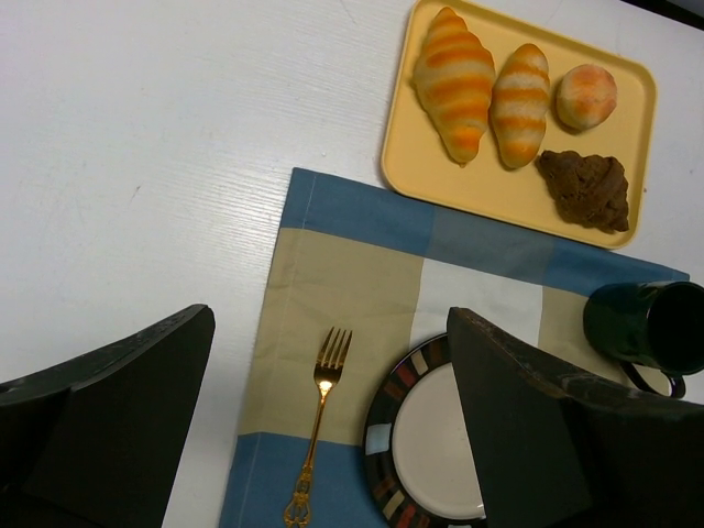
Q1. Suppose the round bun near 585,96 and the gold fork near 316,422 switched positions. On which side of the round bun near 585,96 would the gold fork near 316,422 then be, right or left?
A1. Right.

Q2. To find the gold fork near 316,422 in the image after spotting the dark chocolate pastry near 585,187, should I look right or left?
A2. Left.

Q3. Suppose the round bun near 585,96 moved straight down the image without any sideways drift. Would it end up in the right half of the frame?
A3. Yes.

